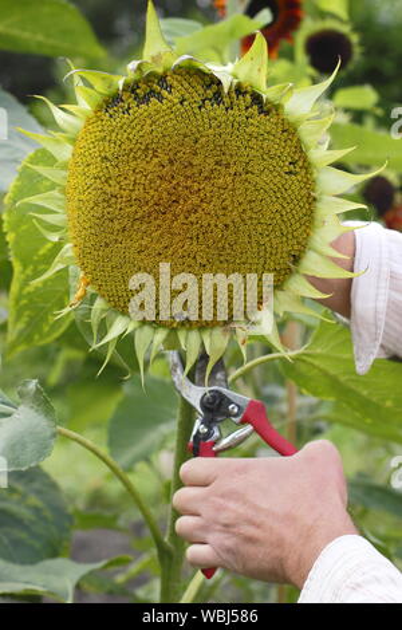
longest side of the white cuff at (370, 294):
0.13 meters
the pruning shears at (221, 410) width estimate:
0.07 meters
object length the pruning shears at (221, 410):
0.19 meters
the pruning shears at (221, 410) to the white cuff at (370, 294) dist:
0.18 meters
